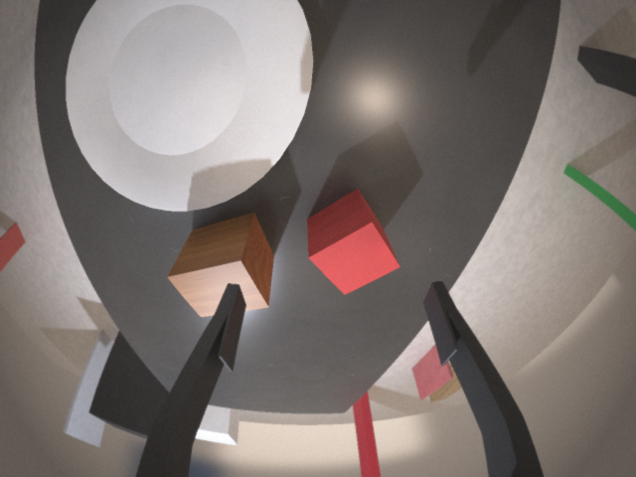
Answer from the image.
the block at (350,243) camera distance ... 18.4 centimetres
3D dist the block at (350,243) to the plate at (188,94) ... 16.9 centimetres
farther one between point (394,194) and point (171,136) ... point (394,194)
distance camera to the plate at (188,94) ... 15.4 centimetres
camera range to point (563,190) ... 100.9 centimetres
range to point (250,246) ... 19.8 centimetres
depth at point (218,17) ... 12.1 centimetres
